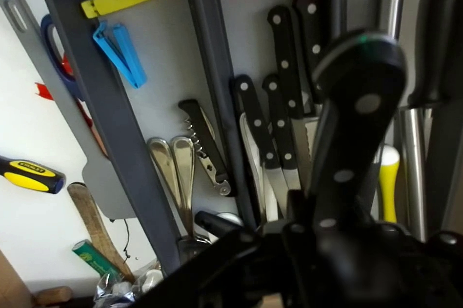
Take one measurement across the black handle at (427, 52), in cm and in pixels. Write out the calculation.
Real size ≈ 2.6 cm
Edges: (415, 51), (446, 54)
Apparent size = √((446 − 415)² + (54 − 51)²) = 31 px
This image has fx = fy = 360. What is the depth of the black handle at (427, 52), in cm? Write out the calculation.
Depth = focal length × real size / apparent size = 360 × 2.6 / 31 = 30.2 cm
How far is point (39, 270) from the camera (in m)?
0.535
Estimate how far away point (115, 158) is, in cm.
35.7
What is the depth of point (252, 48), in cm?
33.3
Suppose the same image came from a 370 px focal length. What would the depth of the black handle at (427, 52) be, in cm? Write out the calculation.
Depth = focal length × real size / apparent size = 370 × 2.6 / 31 = 31.0 cm
